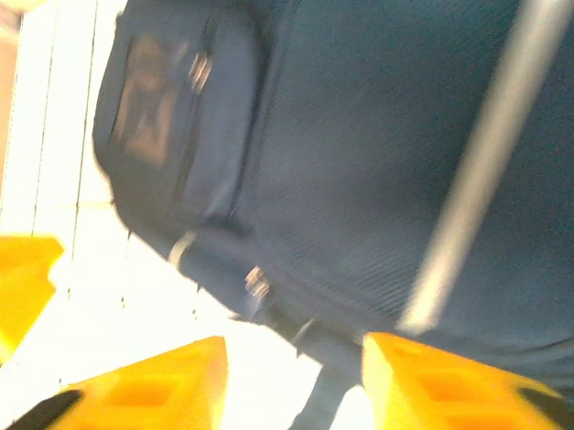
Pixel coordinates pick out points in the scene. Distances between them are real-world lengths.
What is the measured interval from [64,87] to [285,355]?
44.3cm

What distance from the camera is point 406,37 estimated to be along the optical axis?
147 millimetres

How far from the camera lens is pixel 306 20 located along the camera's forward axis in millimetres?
176

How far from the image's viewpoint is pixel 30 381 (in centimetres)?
43.6

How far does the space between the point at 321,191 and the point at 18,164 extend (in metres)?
0.536

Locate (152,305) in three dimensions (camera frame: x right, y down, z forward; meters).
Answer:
(-0.126, 0.085, 0.338)

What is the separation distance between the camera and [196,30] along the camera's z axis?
220mm

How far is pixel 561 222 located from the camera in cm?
11.6

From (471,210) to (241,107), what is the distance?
12.3 cm

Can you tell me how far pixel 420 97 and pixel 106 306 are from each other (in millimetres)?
363

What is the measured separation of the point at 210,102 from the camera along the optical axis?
20.5 cm

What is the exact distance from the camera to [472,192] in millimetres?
129

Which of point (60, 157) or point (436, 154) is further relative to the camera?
point (60, 157)

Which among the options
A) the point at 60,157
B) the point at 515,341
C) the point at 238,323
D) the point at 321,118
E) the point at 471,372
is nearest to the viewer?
the point at 471,372

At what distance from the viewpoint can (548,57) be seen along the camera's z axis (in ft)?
0.380

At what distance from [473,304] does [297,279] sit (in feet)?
0.249

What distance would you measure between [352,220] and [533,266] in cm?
6.5

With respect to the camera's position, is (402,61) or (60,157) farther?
(60,157)

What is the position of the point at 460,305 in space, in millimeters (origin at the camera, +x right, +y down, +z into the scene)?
(64, 33, 131)

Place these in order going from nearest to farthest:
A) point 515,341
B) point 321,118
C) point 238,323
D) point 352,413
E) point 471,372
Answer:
1. point 471,372
2. point 515,341
3. point 321,118
4. point 352,413
5. point 238,323

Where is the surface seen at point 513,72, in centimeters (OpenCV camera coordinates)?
(7.6, -4.8, 12.1)

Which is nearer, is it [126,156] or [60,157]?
[126,156]

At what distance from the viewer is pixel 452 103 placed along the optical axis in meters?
0.134
